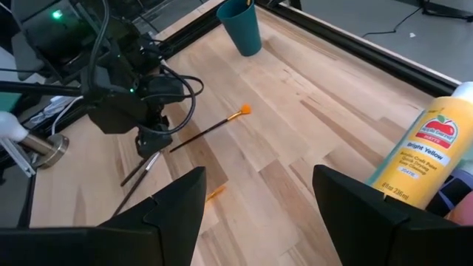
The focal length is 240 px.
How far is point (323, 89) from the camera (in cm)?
42.8
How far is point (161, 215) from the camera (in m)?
0.063
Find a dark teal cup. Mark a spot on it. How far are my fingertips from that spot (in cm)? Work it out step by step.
Where the fingertips would meet: at (264, 173), depth ≈ 10.9 cm
Dark teal cup: at (242, 26), depth ≈ 48.9 cm
Ahead = object depth − fingertip depth = 48.9 − 10.9 = 38.0 cm
Right of the fingertips ≈ -0.9 cm
Down from the fingertips ≈ -23.6 cm
Distance = √(ahead² + right² + down²) = √(38.0² + (-0.9)² + (-23.6)²) = 44.7 cm
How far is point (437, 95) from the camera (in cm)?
34.3
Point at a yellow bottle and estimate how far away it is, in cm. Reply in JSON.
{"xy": [424, 161], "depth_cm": 22.7}
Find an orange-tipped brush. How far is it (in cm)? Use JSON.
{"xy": [245, 110], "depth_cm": 46.3}
